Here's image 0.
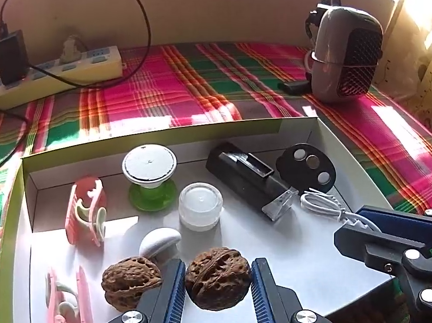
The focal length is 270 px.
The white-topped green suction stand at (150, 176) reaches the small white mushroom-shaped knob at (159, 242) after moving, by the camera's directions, 0.4in to the right, 1.4in down and 0.7in back.
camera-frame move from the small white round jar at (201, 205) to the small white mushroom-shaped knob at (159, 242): 0.8in to the left, 0.8in down and 1.0in back
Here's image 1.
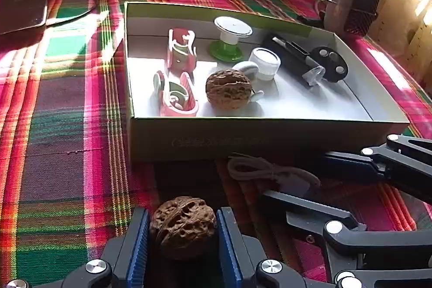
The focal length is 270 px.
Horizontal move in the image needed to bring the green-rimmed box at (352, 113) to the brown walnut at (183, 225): left.
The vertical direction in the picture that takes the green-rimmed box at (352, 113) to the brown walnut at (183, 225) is down.
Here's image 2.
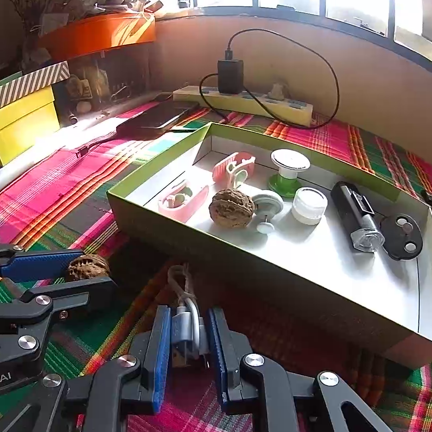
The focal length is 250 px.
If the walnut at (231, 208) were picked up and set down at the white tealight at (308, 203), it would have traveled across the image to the right.
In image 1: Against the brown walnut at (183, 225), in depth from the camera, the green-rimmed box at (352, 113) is farther.
